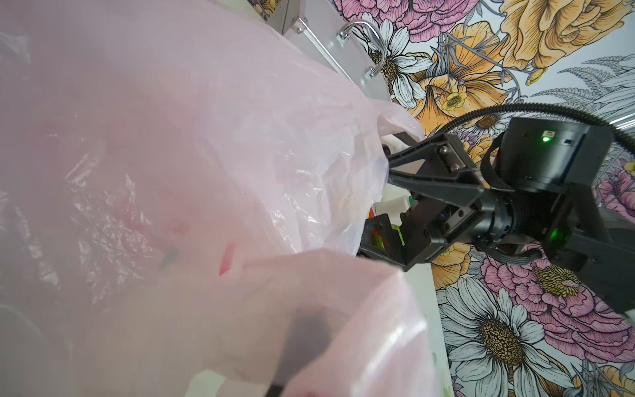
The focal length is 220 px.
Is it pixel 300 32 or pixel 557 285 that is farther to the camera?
pixel 557 285

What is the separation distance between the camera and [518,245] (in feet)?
0.744

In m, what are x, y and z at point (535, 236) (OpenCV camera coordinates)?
(0.218, 0.040, 0.215)

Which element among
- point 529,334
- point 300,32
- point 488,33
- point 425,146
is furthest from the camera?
point 529,334

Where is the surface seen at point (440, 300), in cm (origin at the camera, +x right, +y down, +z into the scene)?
(46.1, 35.8, 78.8)

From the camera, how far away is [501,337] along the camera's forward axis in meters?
0.647

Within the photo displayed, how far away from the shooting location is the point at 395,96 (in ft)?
2.178

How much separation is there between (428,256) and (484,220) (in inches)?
2.31

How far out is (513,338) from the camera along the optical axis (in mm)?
629

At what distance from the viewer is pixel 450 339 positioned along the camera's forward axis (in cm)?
72.4

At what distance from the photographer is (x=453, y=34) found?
1.739ft

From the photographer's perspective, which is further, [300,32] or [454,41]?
[454,41]

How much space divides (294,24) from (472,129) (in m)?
0.724

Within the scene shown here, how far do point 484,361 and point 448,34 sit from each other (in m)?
0.846

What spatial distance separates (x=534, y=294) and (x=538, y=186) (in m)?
0.670

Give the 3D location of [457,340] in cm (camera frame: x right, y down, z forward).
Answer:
(47.0, 44.6, 71.3)

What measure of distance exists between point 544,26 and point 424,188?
2.135 ft

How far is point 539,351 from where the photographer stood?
1.927 ft

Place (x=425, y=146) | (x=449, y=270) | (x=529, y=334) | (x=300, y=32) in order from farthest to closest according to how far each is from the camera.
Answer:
(x=449, y=270)
(x=529, y=334)
(x=300, y=32)
(x=425, y=146)

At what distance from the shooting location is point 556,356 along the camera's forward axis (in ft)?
1.856

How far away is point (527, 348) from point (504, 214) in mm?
685

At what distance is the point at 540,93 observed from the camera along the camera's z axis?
622 millimetres

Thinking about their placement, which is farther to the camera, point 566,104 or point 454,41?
point 566,104
